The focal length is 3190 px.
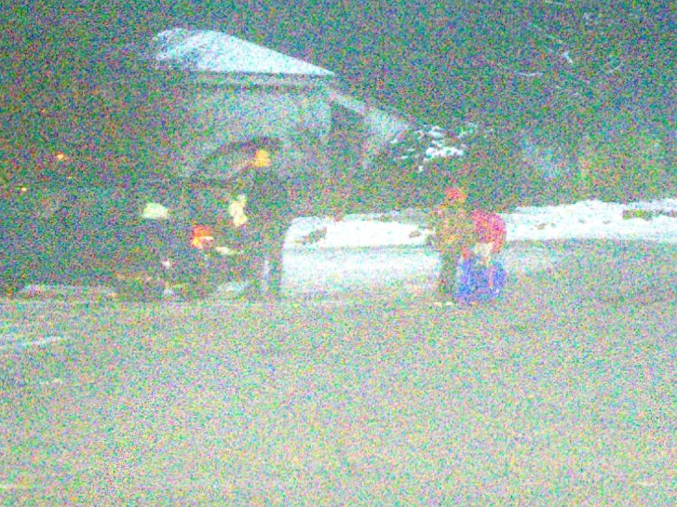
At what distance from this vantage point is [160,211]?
1450 inches

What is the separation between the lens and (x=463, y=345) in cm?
2867

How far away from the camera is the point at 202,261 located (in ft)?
120

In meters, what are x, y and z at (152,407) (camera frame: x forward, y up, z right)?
(20.32, -0.98, -1.18)

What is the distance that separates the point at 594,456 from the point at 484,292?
19016 millimetres

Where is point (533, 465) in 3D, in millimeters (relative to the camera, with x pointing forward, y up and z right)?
(16023, -1058, 977)

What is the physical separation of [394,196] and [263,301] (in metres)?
26.5

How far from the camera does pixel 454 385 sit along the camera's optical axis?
2319 centimetres

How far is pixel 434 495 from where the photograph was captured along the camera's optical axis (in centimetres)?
1468

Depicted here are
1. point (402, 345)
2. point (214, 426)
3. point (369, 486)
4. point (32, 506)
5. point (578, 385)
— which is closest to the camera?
point (32, 506)

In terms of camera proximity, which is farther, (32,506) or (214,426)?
(214,426)

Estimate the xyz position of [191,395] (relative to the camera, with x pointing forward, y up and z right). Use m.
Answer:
(21.34, -0.95, -0.98)

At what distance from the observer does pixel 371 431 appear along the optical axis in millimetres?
18795

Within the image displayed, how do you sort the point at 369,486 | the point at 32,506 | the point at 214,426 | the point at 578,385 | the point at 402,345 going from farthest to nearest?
the point at 402,345, the point at 578,385, the point at 214,426, the point at 369,486, the point at 32,506

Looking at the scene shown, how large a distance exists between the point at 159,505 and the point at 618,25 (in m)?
55.5

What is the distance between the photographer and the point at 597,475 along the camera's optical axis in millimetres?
15859

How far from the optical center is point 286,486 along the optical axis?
48.8ft

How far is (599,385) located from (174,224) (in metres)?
14.6

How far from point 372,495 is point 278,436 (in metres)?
3.26

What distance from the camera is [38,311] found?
3412 centimetres

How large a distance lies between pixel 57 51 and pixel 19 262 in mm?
6003

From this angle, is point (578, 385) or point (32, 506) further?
point (578, 385)
